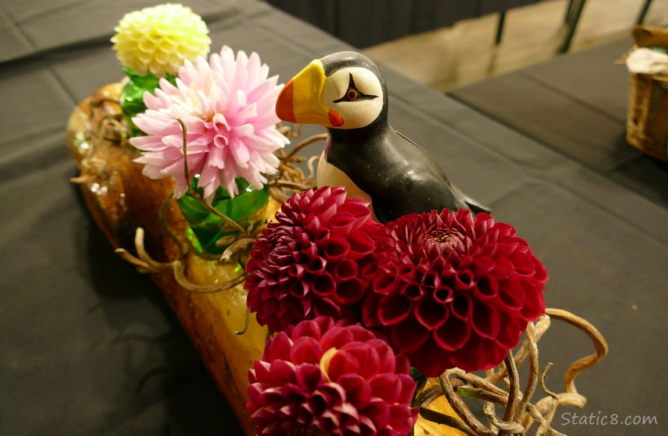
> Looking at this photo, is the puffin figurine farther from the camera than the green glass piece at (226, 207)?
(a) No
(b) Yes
(a) No
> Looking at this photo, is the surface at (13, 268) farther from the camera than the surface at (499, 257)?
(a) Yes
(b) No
(a) Yes
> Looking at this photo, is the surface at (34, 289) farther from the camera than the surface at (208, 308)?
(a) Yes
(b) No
(a) Yes
